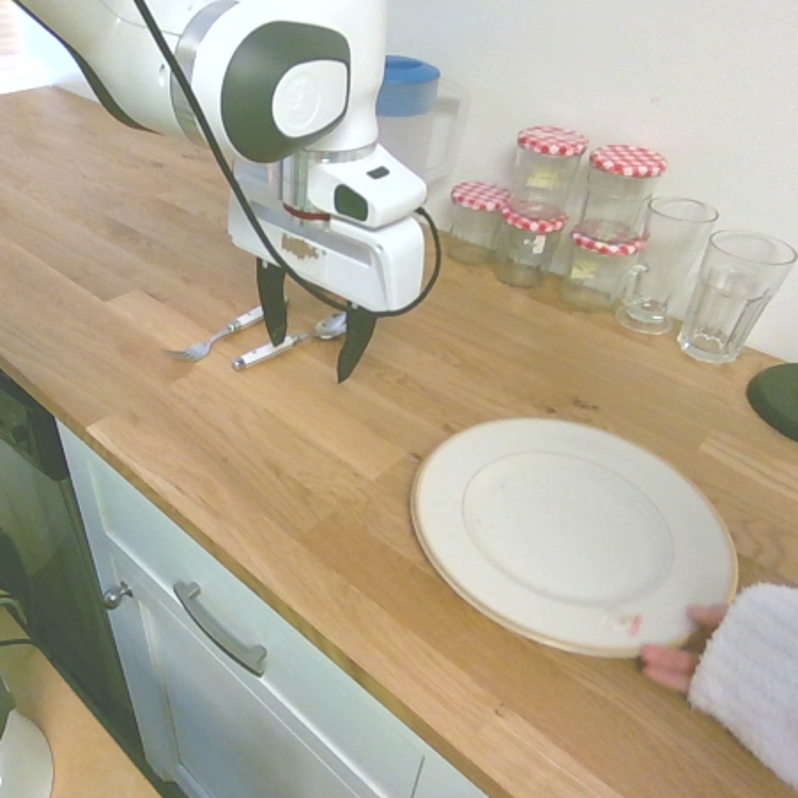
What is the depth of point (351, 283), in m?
0.580
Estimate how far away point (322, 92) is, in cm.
44.7
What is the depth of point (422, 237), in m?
0.553
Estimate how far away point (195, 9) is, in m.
0.441
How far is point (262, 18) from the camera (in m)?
0.418
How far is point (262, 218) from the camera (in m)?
0.620
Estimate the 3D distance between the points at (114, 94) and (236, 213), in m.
0.175
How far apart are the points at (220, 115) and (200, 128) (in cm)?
2.5
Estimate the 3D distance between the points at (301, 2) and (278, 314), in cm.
29.5
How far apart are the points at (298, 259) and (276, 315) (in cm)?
8.3
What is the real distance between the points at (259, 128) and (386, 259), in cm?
15.1
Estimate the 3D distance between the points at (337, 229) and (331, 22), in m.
0.152
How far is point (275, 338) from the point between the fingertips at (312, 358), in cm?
4.3
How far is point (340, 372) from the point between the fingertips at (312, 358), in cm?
4.7
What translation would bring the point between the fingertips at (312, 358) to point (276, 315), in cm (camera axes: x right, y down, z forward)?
-3.5, -4.1, -0.7
